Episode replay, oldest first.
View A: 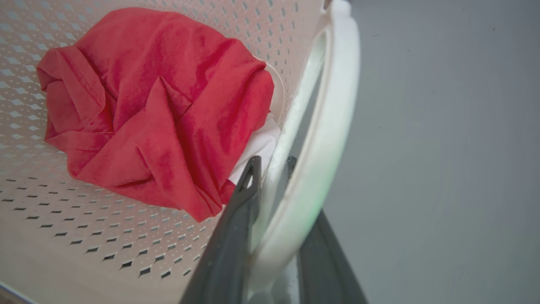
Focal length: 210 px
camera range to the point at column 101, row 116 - 213 mm
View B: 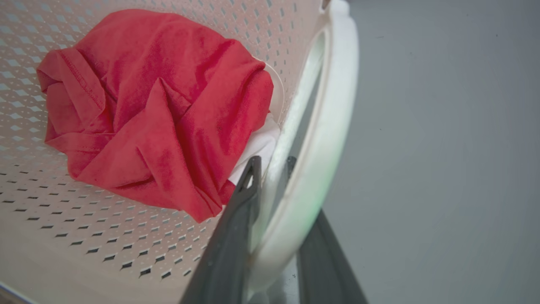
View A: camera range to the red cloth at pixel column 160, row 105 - 193 mm
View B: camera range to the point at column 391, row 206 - 412 mm
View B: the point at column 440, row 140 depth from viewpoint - 431 mm
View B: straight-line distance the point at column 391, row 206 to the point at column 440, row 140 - 177 mm
